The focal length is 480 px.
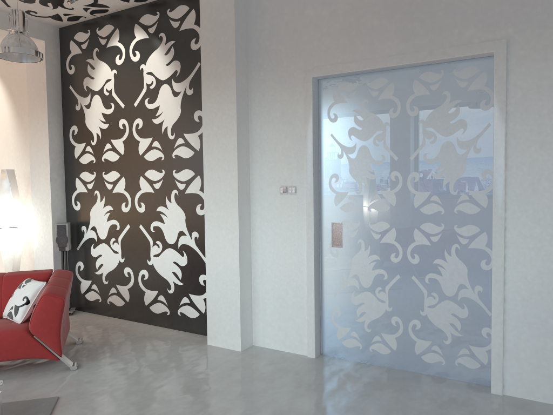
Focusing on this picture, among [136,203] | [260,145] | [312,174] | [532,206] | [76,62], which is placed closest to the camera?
[532,206]

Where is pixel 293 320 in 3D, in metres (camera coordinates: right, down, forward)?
(0.16, 1.03, 4.39)

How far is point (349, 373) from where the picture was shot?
392cm

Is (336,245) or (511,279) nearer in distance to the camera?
(511,279)

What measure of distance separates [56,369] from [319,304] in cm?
234

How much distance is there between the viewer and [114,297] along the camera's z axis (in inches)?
222

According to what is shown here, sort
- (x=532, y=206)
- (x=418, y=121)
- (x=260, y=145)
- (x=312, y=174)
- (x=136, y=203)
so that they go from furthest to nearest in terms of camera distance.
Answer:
(x=136, y=203), (x=260, y=145), (x=312, y=174), (x=418, y=121), (x=532, y=206)

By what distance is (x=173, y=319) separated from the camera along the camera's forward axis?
16.9ft

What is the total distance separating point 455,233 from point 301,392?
5.53 feet

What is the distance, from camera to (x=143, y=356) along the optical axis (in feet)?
14.4

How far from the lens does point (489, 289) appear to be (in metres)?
3.59

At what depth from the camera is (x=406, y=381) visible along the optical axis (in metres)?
3.75

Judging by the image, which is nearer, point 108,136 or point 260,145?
point 260,145

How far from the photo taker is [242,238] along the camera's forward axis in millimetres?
4453

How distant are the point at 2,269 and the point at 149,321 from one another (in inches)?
115

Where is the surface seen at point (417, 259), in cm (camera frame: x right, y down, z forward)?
(113, 42, 386)

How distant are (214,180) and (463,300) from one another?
7.84ft

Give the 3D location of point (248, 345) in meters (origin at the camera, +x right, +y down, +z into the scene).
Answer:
(-0.27, 1.31, 4.57)

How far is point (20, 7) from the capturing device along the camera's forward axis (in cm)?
520

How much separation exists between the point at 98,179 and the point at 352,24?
135 inches

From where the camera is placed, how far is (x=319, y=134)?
14.0 feet

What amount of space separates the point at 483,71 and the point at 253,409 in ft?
9.67

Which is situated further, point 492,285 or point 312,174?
point 312,174
